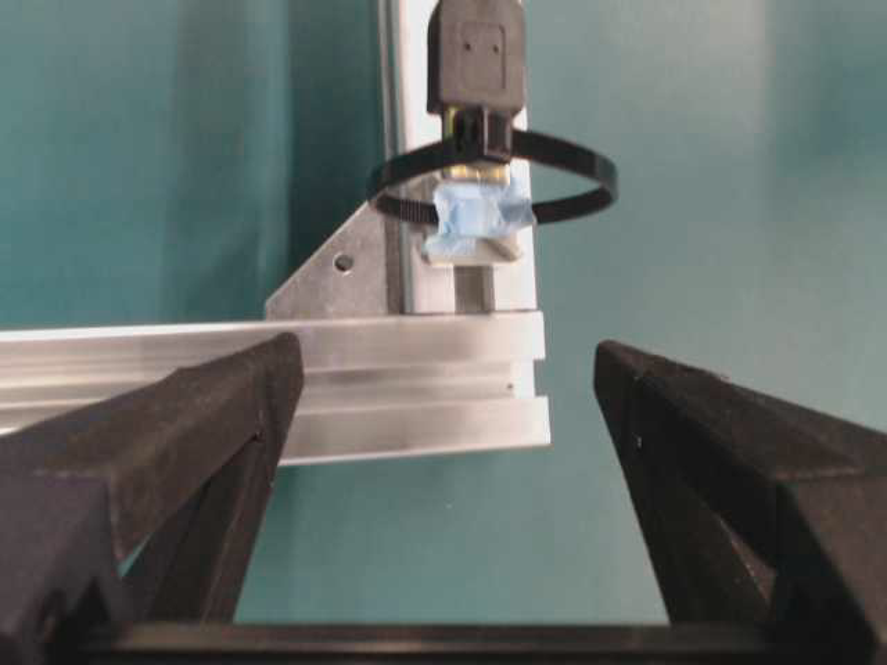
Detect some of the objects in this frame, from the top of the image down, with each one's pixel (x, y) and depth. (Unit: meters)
1. blue tape: [467, 212]; 0.184 m
2. silver aluminum extrusion: [392, 385]; 0.190 m

